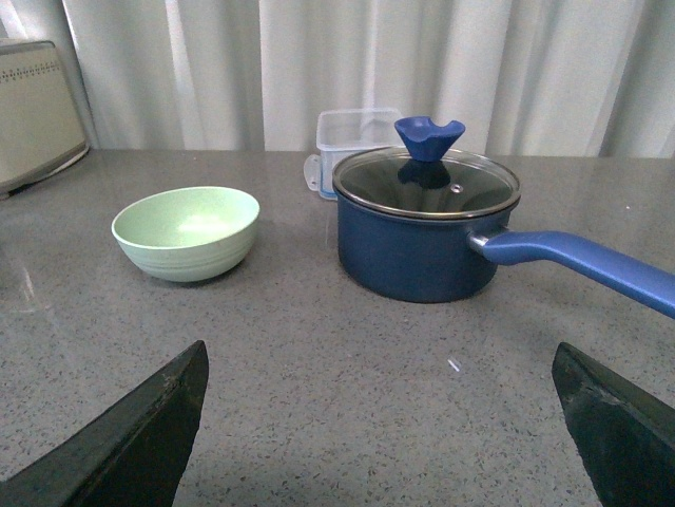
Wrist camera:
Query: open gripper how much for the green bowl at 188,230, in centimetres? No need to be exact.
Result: approximately 12 cm
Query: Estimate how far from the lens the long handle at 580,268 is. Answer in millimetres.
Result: approximately 257 mm
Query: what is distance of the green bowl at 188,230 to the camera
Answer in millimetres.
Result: approximately 449 mm
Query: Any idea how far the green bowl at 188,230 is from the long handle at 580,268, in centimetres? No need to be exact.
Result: approximately 37 cm
